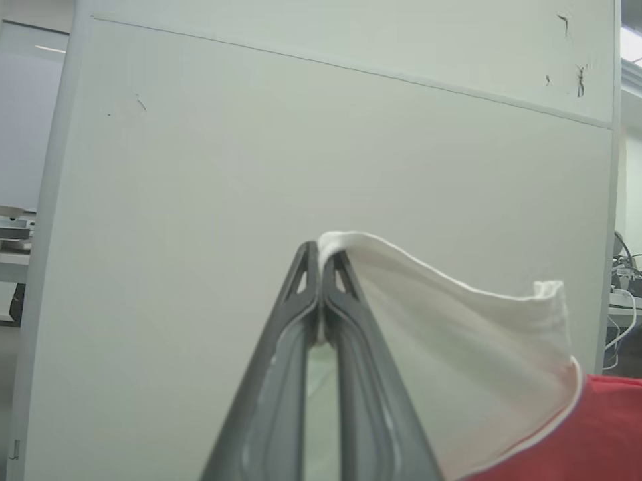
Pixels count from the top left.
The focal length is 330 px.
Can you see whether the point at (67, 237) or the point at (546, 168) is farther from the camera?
the point at (546, 168)
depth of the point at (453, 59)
around 24.5 inches
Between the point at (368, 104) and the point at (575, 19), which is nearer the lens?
the point at (368, 104)
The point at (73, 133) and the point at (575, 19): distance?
around 40.3 inches
